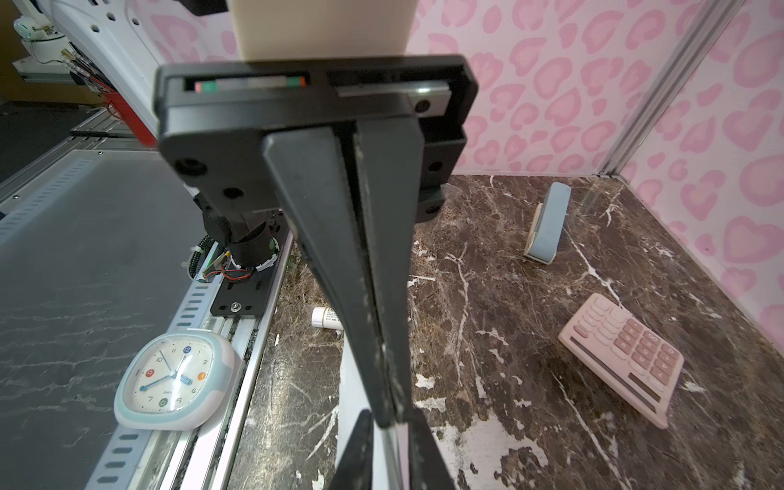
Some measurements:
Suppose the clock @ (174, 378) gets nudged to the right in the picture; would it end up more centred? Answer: yes
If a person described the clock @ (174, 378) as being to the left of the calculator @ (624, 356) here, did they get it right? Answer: yes
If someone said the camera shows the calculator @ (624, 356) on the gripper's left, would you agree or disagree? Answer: disagree
